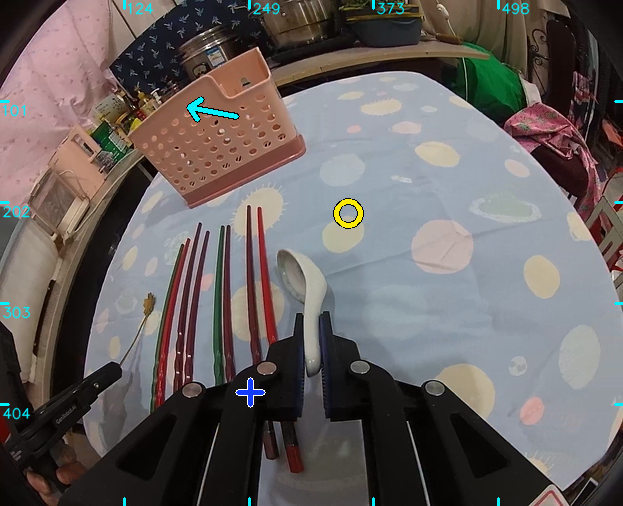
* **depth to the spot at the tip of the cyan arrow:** 193 mm.
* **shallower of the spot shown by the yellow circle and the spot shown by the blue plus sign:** The spot shown by the blue plus sign.
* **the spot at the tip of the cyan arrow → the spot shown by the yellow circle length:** 203 mm.
